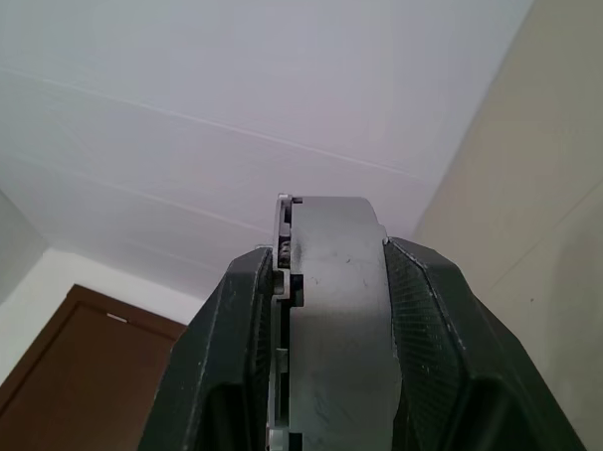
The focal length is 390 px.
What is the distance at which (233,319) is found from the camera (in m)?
0.068

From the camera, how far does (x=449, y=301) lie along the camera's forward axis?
0.068 m

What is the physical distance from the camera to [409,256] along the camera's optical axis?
0.085m

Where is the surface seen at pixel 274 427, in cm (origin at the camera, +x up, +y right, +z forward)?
(-4.4, -0.6, 8.5)

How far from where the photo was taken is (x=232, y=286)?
0.249ft

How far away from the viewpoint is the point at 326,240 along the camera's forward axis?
3.97 inches

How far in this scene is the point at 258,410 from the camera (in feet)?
0.210

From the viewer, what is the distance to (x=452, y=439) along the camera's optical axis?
0.063 m

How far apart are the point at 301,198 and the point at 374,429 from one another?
0.064 meters

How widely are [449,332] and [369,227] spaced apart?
4.7 centimetres

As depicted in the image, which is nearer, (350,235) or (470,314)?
(470,314)

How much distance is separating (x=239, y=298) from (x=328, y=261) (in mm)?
30

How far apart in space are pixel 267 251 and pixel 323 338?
24mm

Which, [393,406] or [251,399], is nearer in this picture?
[251,399]

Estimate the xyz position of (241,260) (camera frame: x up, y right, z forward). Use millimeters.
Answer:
(-8, -14, 90)

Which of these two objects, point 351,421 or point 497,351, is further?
point 351,421

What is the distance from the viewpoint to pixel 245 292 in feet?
0.243

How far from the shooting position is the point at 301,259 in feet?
0.314

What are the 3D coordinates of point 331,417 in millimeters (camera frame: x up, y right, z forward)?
(-42, 7, 85)
